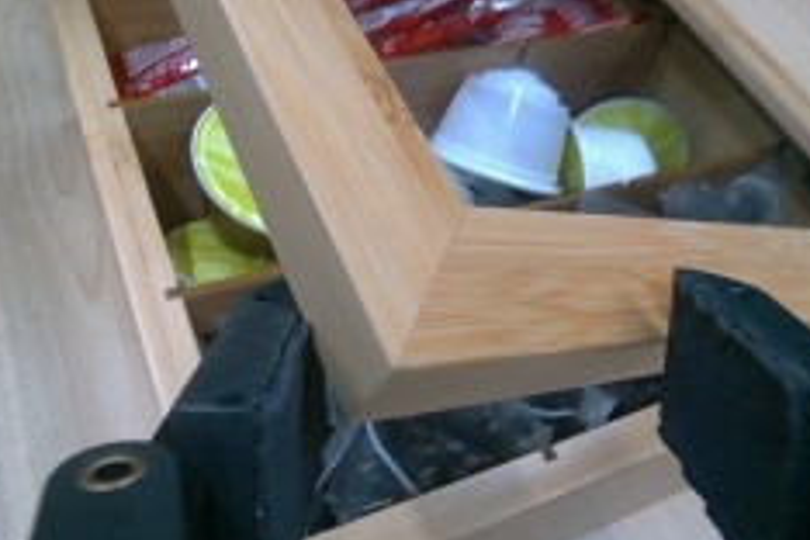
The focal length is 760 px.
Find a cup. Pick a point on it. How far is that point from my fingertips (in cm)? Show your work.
Where the fingertips would meet: pixel (491, 317), depth ≈ 11.2 cm
Cup: pixel (507, 119), depth ≈ 24.6 cm
Forward = object depth - fingertip depth = 24.6 - 11.2 = 13.4 cm
Right of the fingertips ≈ 1.6 cm
Down from the fingertips ≈ -5.7 cm
Straight-line distance = sqrt(forward^2 + right^2 + down^2) = sqrt(13.4^2 + 1.6^2 + (-5.7)^2) = 14.6 cm
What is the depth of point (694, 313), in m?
0.09
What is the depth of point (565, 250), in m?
0.12
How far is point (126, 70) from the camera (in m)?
0.27
